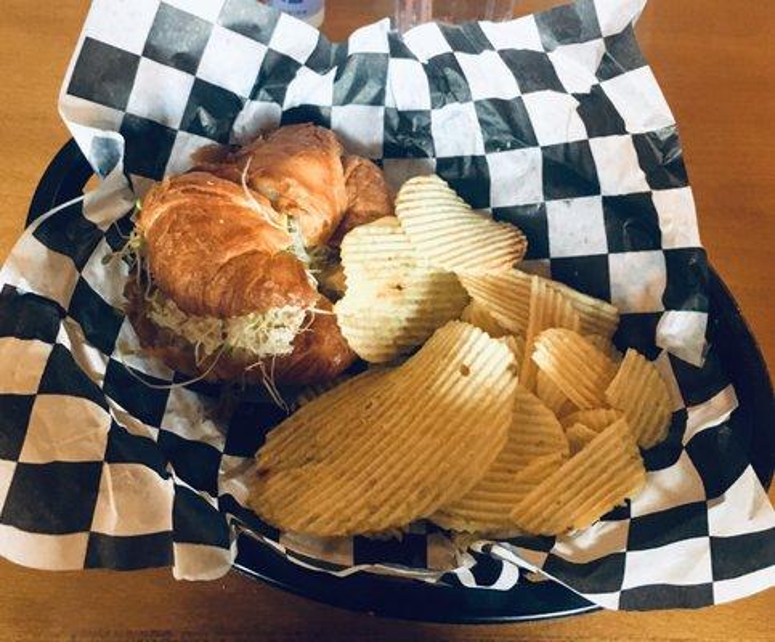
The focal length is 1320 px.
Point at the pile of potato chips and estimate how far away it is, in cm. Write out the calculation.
Location: (462, 392)
Opposite edges: (270, 434), (652, 363)
Size in pixels = sqrt((652 - 270)**2 + (434 - 363)**2) = 389 px
True size ~ 15.4 cm
Distance = focal length * true size / size in pixels = 1320 * 15.4 / 389 = 52.3 cm
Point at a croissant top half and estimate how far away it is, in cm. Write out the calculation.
Location: (220, 249)
Opposite edges: (145, 199), (312, 305)
Size in pixels = sqrt((312 - 145)**2 + (305 - 199)**2) = 198 px
True size ~ 8.0 cm
Distance = focal length * true size / size in pixels = 1320 * 8.0 / 198 = 53.3 cm
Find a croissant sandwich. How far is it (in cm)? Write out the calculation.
Location: (251, 260)
Opposite edges: (174, 366), (337, 142)
Size in pixels = sqrt((337 - 174)**2 + (366 - 142)**2) = 277 px
True size ~ 11.4 cm
Distance = focal length * true size / size in pixels = 1320 * 11.4 / 277 = 54.3 cm
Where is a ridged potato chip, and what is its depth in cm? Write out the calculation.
Location: (393, 440)
Opposite edges: (262, 517), (512, 373)
Size in pixels = sqrt((512 - 262)**2 + (517 - 373)**2) = 289 px
True size ~ 11.3 cm
Distance = focal length * true size / size in pixels = 1320 * 11.3 / 289 = 51.6 cm
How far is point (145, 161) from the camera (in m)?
0.571
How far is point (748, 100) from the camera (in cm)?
67.1
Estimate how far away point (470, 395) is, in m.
0.518
